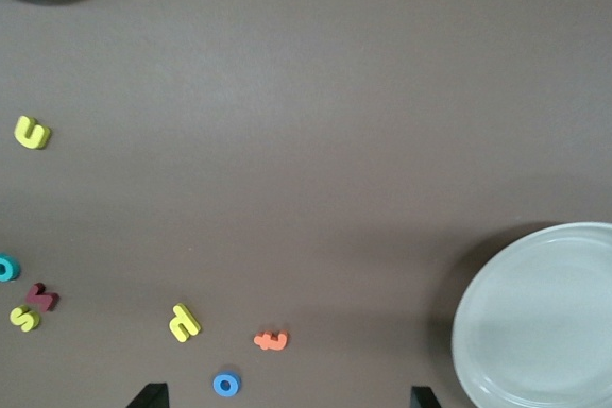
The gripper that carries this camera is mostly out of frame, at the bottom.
the beige plate near (573,340) forward separation from fingertips along the tool axis (m): 0.194
sideways offset of the beige plate near (573,340) from fingertips (m; use signs: + is left): -0.239
